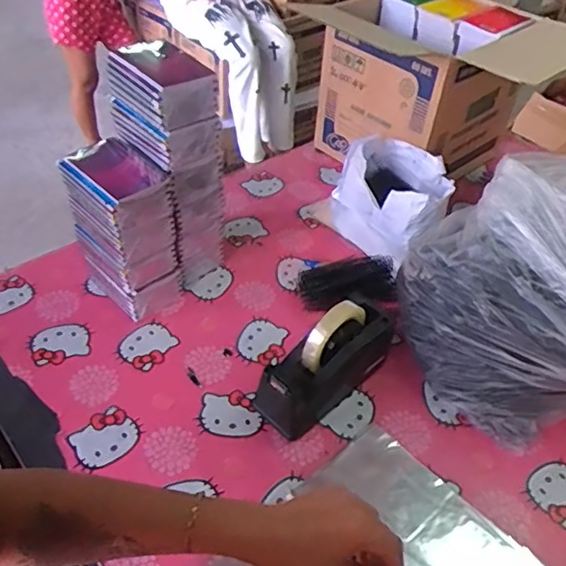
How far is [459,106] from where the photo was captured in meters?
1.038

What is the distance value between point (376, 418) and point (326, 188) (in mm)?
541

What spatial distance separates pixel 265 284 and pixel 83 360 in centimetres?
31.2

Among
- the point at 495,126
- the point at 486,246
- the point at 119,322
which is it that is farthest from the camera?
the point at 495,126

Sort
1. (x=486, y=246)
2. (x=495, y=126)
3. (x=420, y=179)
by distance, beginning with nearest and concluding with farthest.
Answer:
(x=486, y=246) < (x=420, y=179) < (x=495, y=126)

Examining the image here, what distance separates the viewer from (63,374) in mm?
808

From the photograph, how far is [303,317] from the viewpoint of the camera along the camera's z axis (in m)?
0.903

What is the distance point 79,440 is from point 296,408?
0.931ft

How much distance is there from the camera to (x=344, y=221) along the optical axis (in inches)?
45.01

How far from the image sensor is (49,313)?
2.943 feet

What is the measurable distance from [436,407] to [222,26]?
5.787 feet

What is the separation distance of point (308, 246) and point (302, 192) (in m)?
0.155

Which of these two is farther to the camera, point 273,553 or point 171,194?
point 171,194

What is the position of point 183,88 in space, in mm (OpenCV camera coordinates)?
(-127, -249, 721)

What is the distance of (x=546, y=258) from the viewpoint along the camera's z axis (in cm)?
67.4

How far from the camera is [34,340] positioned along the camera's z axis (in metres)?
0.847

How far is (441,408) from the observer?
2.595ft

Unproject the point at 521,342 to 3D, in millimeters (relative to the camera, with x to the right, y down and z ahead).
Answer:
(302, 75, 714)

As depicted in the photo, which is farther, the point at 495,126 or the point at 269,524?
the point at 495,126

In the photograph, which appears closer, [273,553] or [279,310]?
[273,553]

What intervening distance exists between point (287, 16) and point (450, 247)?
1.896m

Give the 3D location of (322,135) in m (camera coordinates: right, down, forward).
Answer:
(0.089, -0.330, 1.257)

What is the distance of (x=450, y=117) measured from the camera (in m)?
1.035
